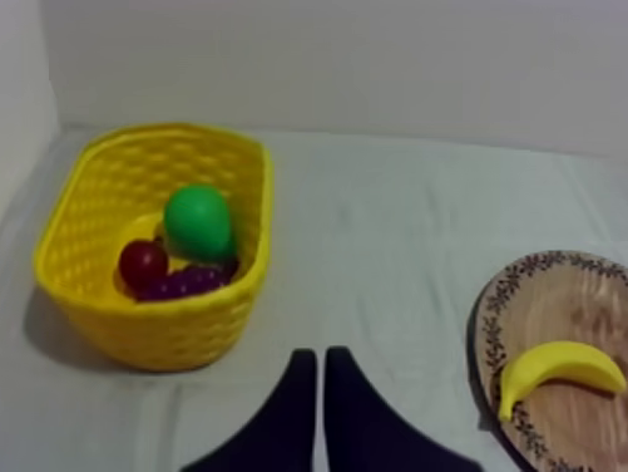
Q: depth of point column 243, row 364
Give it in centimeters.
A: Somewhere near 39.3 cm.
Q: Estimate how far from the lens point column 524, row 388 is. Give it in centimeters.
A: 36.1 cm or so.
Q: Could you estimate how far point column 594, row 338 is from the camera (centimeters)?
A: It's roughly 43.3 cm from the lens.
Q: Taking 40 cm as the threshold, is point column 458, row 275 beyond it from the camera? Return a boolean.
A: True
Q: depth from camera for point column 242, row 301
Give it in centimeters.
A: Around 32.9 cm.
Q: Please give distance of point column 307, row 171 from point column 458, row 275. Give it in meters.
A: approx 0.228 m
